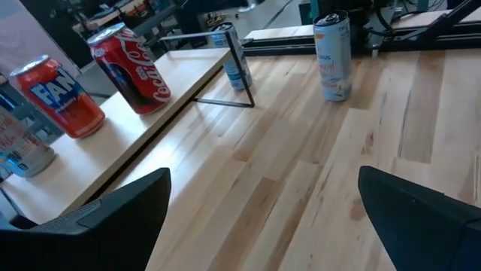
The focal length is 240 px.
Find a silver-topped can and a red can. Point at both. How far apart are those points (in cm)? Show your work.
Silver-topped can: pixel (27, 155), depth ~ 34.7 cm
Red can: pixel (117, 49), depth ~ 31.5 cm
Offset in the image plane ~ 20.4 cm
Depth offset = 34.7 - 31.5 = 3.2 cm
Distance = sqrt(offset in the image plane**2 + depth offset**2) = sqrt(20.4**2 + 3.2**2) = 20.6 cm
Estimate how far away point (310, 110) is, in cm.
49.5
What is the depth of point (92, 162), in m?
0.336
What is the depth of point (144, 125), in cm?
36.3
